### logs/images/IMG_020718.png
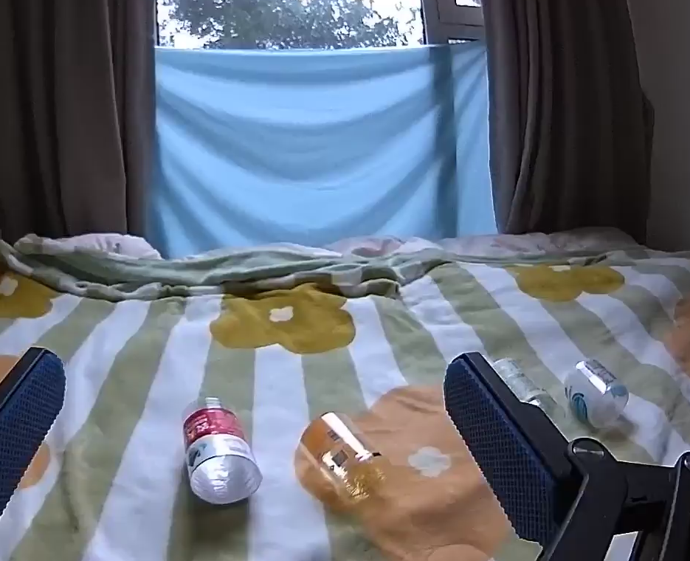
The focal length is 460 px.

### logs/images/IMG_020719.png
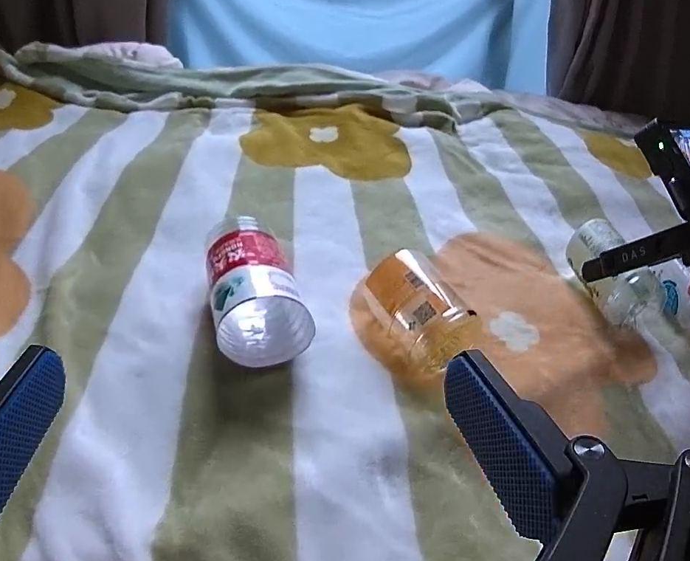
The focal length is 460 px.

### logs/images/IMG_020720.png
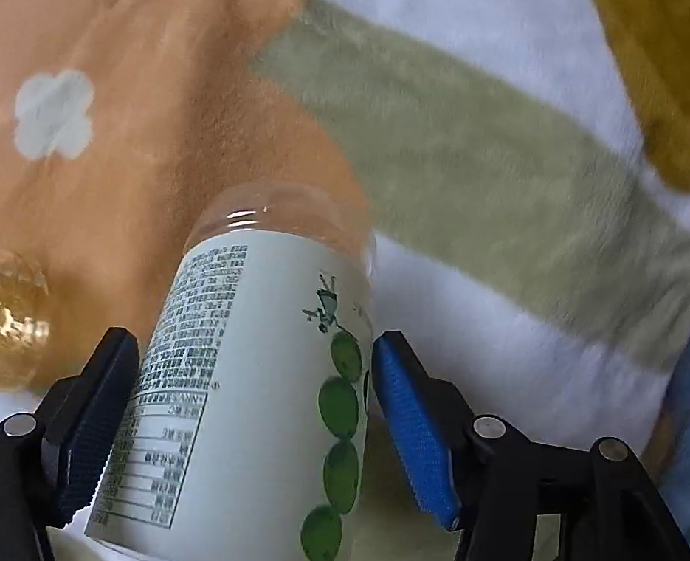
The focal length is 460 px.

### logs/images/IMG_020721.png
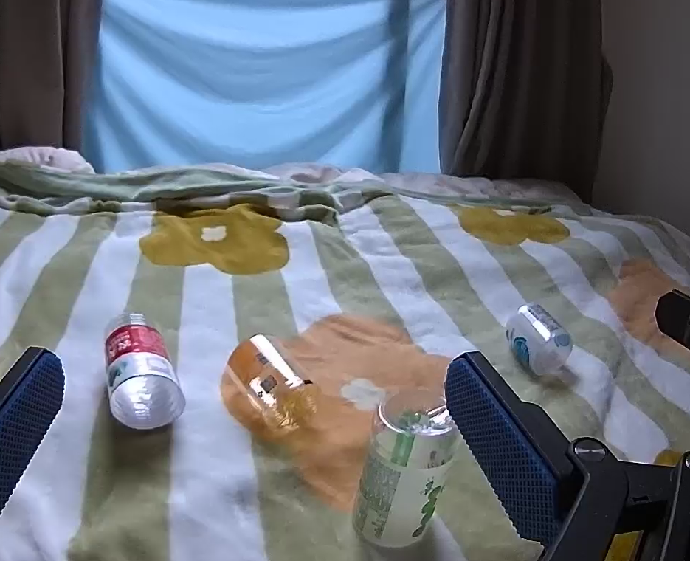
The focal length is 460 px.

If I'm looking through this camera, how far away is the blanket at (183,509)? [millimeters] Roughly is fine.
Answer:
286 millimeters.
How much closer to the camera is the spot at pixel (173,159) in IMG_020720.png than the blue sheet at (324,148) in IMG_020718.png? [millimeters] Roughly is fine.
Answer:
1134 millimeters.
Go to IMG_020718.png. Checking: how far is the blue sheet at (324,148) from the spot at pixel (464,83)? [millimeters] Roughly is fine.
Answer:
520 millimeters.
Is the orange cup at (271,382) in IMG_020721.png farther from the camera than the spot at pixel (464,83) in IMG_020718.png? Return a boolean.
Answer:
False
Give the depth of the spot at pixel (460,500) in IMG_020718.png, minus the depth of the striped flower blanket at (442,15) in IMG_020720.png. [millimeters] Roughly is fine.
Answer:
237 millimeters.
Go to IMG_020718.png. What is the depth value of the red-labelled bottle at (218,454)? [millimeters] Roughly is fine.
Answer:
371 millimeters.
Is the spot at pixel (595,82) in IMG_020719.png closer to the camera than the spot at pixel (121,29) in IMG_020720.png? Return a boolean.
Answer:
False
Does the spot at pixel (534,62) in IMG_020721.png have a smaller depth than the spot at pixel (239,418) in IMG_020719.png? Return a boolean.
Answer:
False
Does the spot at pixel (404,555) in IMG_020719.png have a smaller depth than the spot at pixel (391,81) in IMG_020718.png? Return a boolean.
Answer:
True
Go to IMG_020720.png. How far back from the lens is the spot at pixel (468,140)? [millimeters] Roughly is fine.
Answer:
162 millimeters.
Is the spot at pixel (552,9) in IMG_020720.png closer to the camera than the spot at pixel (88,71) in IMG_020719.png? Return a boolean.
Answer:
True
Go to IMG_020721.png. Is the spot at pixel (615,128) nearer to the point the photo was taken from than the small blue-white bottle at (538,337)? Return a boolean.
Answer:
False
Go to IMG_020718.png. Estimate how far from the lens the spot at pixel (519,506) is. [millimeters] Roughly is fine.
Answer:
81 millimeters.
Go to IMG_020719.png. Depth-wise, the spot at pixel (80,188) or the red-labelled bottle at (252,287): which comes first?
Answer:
The red-labelled bottle at (252,287).
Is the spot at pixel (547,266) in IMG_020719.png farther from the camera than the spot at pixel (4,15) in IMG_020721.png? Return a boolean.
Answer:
False
